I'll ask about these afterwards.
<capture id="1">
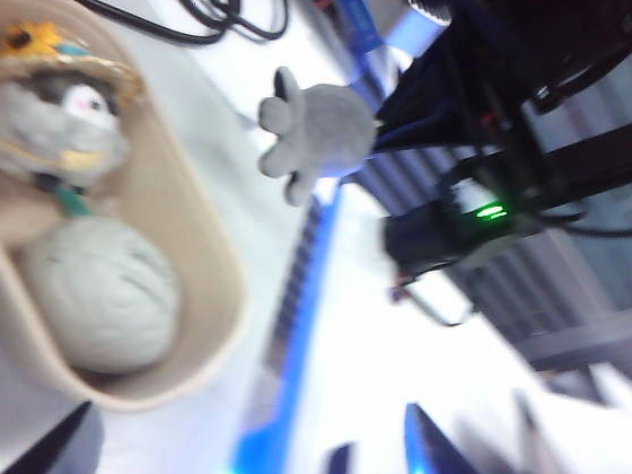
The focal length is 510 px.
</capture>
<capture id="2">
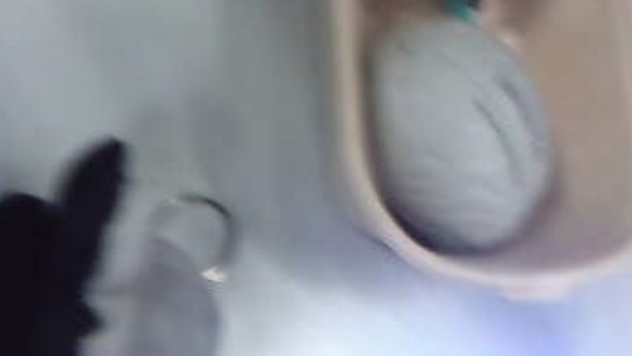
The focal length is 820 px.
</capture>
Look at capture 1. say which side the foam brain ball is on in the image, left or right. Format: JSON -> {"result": "left"}
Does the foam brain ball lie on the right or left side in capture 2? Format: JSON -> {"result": "right"}
